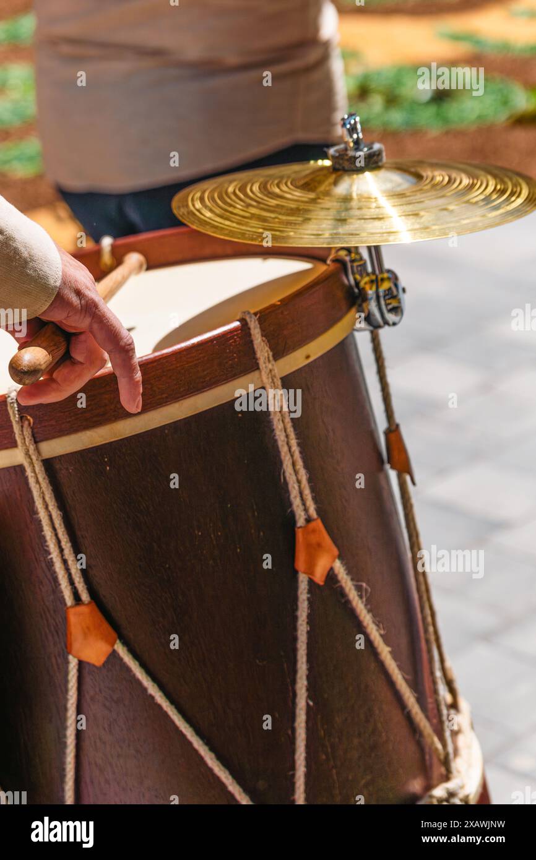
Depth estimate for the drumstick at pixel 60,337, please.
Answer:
Roughly 4.5ft
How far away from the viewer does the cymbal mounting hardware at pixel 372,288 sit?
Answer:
Roughly 5.2ft
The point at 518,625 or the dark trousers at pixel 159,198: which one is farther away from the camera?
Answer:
The point at 518,625
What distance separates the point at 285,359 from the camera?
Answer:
Roughly 4.8ft
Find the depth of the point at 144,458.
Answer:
Roughly 4.7ft
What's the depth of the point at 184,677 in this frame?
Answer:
Roughly 4.9ft
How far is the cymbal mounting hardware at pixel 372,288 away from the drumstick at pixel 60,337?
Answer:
Roughly 1.1ft
